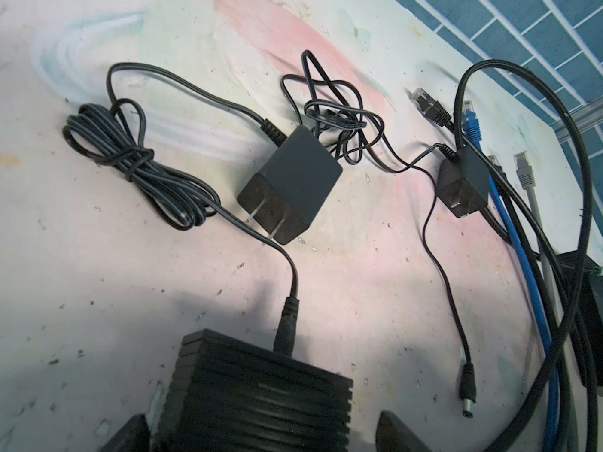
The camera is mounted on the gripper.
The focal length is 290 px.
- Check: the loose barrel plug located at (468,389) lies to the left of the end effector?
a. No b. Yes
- a
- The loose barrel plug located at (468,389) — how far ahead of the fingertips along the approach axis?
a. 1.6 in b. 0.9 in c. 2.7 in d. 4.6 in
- c
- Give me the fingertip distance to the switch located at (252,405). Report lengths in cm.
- 1.5 cm.
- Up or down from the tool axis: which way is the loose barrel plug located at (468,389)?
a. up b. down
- b
